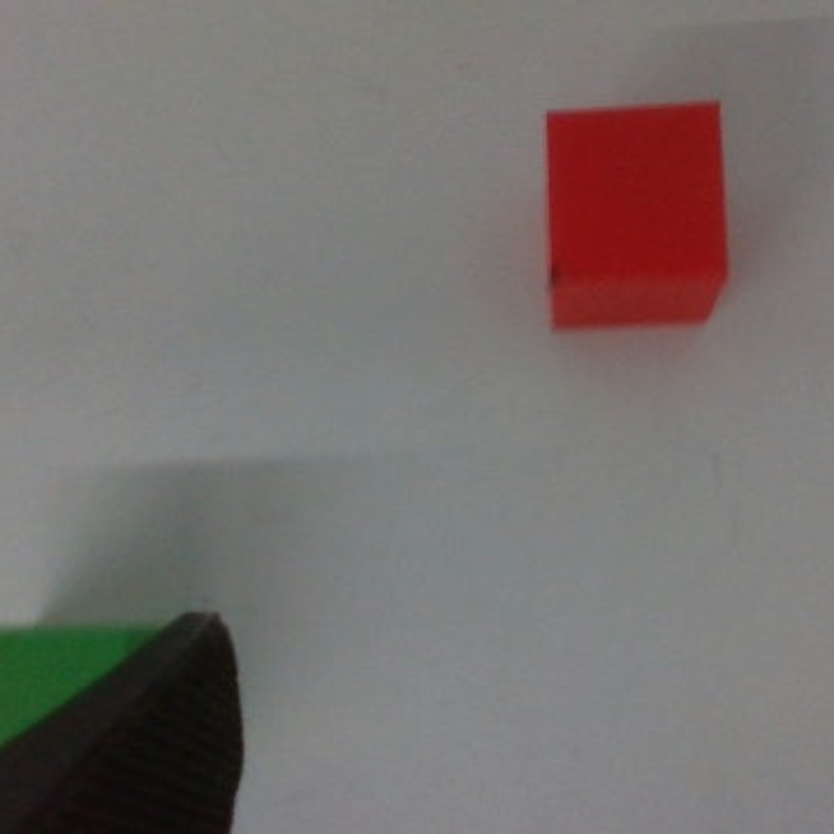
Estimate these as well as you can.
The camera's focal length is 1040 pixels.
Were the wrist camera rolled upside down about its lens axis, would the green cube at pixel (22, 698) show up to the left or right of the red cube at pixel (638, 214)?
Answer:
right
From this camera angle, which side of the red cube at pixel (638, 214) should you avoid searching to find the green cube at pixel (22, 698): left or right?
Answer:
right
If you slide a sheet of paper down over the printed photo from its top edge, which of the green cube at pixel (22, 698) or the red cube at pixel (638, 214) gets hidden first?
Answer:
the red cube
